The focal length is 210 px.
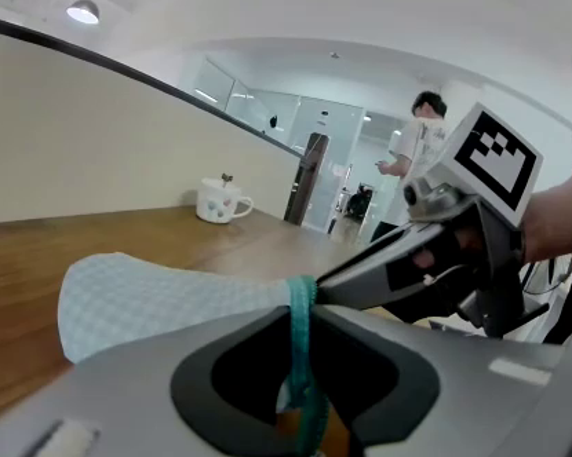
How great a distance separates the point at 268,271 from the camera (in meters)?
0.347

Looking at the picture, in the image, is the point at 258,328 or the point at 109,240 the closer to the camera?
the point at 258,328

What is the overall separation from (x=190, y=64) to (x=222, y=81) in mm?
767

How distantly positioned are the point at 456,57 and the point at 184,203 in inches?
85.12

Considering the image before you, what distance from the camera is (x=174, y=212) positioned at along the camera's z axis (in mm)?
455

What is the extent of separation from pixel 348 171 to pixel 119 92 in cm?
349.6

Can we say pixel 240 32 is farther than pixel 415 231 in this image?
Yes

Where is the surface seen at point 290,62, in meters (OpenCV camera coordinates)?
(0.034, -3.053, 3.138)

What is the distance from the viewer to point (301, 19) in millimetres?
1437

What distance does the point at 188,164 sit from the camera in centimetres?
47.6

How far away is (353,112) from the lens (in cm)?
313.1

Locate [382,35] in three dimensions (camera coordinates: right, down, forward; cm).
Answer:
(80.5, -163.8, 121.6)

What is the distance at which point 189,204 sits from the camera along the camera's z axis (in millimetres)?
534

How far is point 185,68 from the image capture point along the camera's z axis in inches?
97.53

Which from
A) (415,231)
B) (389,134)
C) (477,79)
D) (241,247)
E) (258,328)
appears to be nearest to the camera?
(258,328)

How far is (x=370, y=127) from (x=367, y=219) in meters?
1.709

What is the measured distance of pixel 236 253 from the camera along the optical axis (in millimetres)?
375
